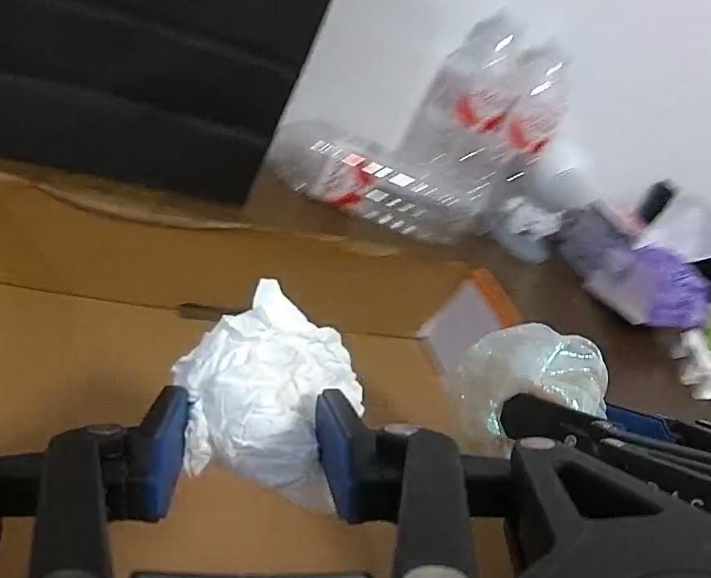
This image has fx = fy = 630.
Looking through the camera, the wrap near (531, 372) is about 25.4 cm away.
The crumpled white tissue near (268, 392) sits 14.9 cm from the camera.
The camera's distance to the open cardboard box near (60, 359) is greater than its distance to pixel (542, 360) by 5.0 cm.
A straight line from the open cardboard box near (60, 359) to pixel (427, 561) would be 29.1 cm long.
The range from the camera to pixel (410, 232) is 60.9 cm.
